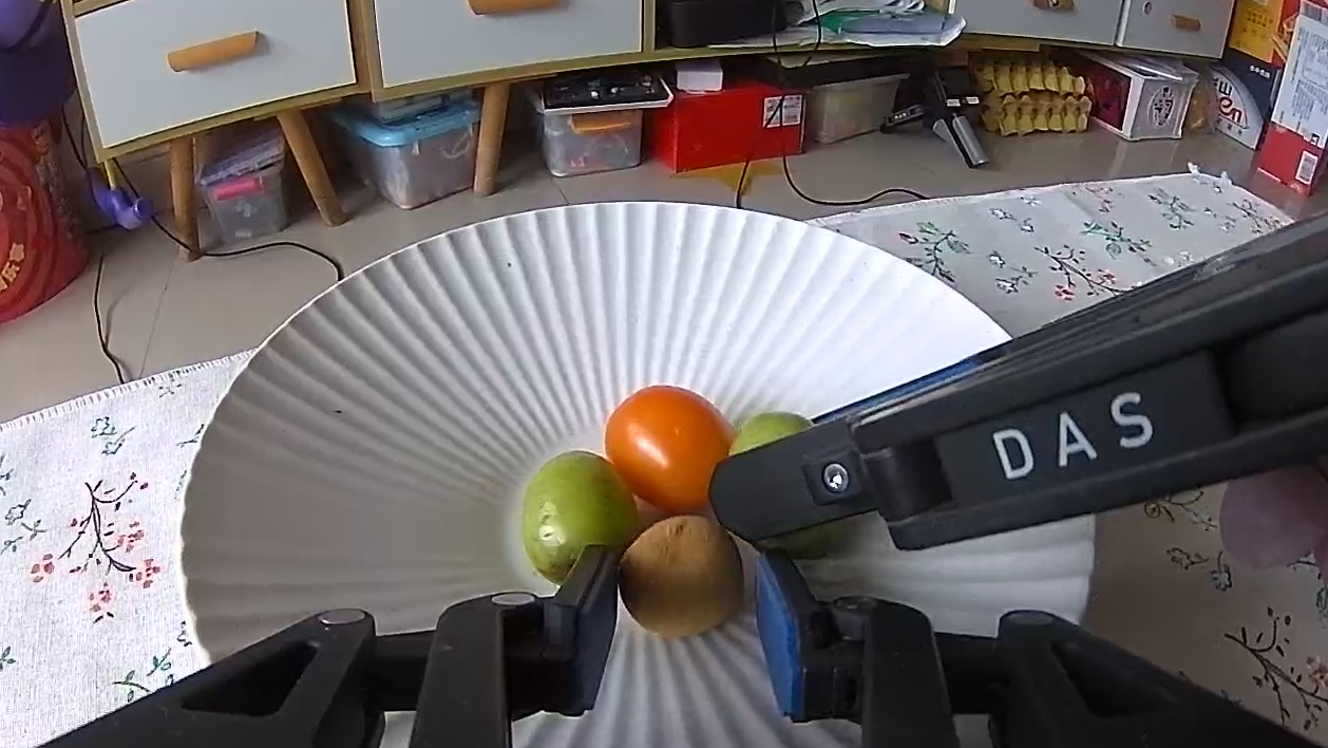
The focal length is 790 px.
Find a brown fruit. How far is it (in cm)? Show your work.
Pixel: (683, 578)
Endpoints: (673, 516), (690, 636)
Size in pixels = sqrt((690 - 673)**2 + (636 - 516)**2) = 121 px
Actual size ~ 2.4 cm
Depth = focal length * actual size / size in pixels = 790 * 2.4 / 121 = 15.7 cm
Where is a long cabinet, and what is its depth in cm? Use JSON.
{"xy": [498, 0], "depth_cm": 88.6}
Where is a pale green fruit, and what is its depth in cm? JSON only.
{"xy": [577, 515], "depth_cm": 16.8}
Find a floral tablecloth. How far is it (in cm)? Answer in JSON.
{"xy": [55, 530], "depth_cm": 18.6}
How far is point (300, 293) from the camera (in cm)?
88.2
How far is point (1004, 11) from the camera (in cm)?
117.4
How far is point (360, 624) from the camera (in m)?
0.09
